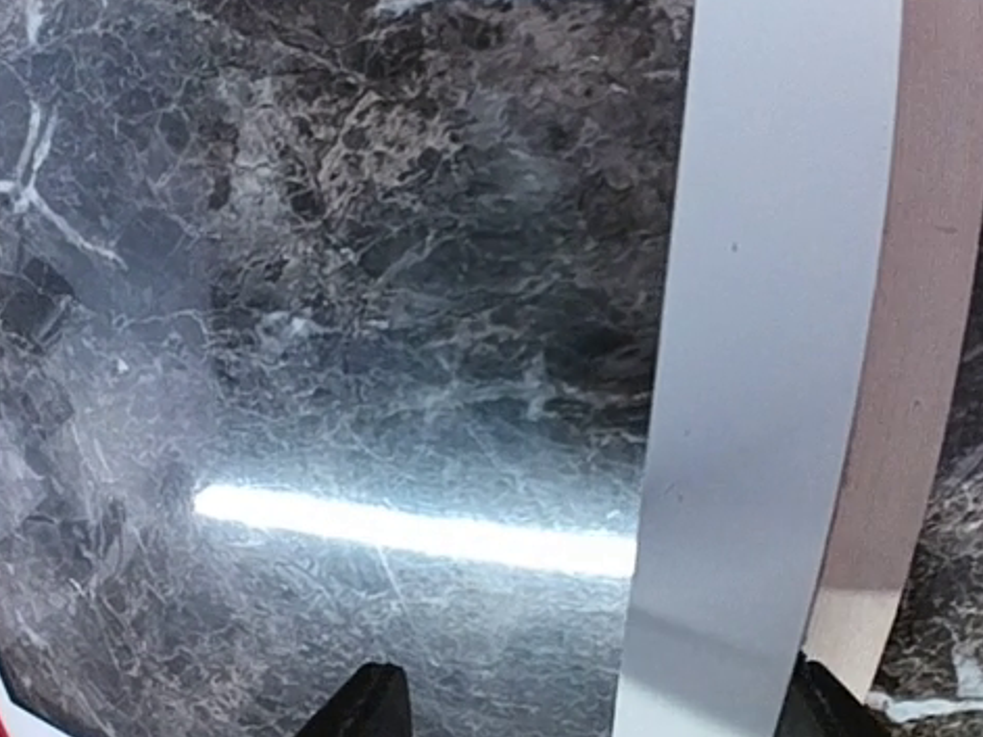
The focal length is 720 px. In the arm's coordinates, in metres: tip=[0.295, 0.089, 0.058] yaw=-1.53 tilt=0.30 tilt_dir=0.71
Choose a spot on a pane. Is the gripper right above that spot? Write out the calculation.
Pane: at (312, 115)
Spot straight below the gripper: (634, 550)
Gap right in the picture: about -0.065 m
Gap up in the picture: about 0.087 m
Picture right, in the arm's axes = (cos(yaw), sin(yaw)) = (cos(-1.53), sin(-1.53)) = (0.041, -0.999)
Picture up, in the arm's axes = (-sin(yaw), cos(yaw)) = (0.999, 0.041)
Move = gap right * picture right + gap up * picture up = -0.065 * (0.041, -0.999) + 0.087 * (0.999, 0.041) = (0.084, 0.069) m
New position = tip + move = (0.295, 0.089) + (0.084, 0.069) = (0.379, 0.158) m
Distance to move = sqrt(0.084^2 + 0.069^2) = 0.109 m
Lined up (within 0.02 m)? 0.109 >= 0.02, so no
